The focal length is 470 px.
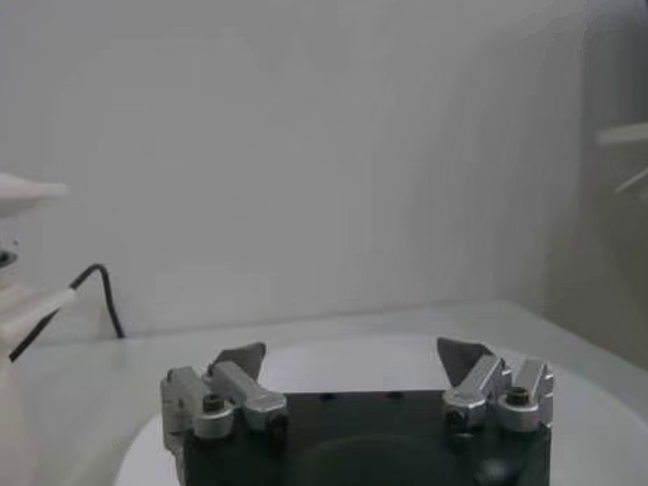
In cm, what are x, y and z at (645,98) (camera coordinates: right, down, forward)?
(45.9, -20.6, 64.7)

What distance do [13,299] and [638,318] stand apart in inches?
31.09

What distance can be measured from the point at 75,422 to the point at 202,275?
23.8cm

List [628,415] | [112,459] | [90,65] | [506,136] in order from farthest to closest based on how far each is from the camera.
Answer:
[506,136] → [90,65] → [112,459] → [628,415]

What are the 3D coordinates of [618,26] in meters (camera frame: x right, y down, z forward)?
(0.405, -0.298, 0.626)

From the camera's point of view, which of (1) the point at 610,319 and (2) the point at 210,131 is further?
(1) the point at 610,319

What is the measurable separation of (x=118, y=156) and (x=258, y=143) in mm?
165

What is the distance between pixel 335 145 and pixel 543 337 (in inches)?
13.10

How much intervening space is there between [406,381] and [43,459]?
0.937 ft

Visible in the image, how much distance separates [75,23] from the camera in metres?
0.53

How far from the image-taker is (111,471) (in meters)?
0.32

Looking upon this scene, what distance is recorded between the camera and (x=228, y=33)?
1.813 ft

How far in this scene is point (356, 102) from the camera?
1.928 ft

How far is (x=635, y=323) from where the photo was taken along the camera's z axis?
0.69 metres

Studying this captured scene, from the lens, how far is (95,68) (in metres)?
0.54

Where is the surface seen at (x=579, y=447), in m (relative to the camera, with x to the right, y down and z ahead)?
(0.162, 0.129, 0.286)

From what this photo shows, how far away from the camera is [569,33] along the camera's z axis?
0.62m

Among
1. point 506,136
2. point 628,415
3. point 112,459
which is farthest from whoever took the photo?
point 506,136

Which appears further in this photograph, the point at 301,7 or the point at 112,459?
the point at 301,7

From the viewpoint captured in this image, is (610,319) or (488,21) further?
(610,319)

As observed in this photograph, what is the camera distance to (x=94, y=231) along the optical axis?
22.40 inches

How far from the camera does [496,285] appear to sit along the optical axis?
65.5cm

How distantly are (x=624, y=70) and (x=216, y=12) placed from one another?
553mm
